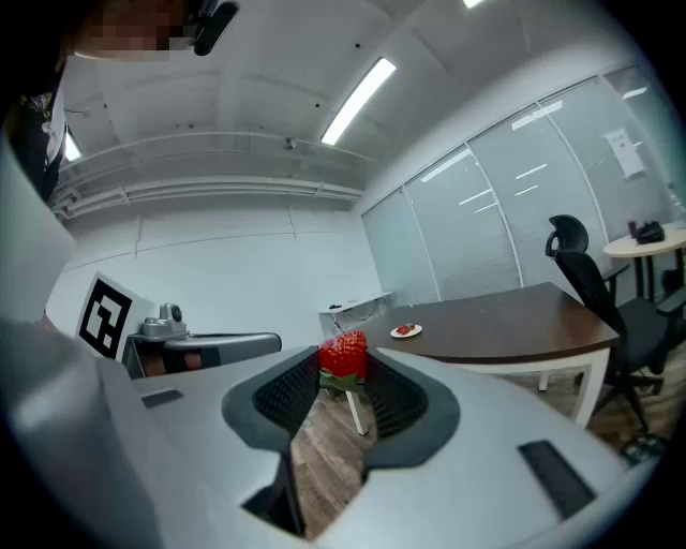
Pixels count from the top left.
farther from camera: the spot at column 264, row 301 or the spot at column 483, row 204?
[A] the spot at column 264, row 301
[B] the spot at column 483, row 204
[A]
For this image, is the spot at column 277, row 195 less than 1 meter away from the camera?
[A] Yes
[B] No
[B]
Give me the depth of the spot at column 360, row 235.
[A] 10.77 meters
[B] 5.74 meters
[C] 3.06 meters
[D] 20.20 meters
[C]
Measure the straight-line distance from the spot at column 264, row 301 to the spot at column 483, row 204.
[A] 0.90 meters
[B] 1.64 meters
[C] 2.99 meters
[C]
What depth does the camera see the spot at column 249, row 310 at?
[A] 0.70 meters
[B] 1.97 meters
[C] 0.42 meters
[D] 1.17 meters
[B]
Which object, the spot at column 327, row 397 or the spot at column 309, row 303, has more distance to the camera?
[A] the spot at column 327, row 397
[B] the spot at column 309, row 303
[B]
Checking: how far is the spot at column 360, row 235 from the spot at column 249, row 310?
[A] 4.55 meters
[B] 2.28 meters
[B]
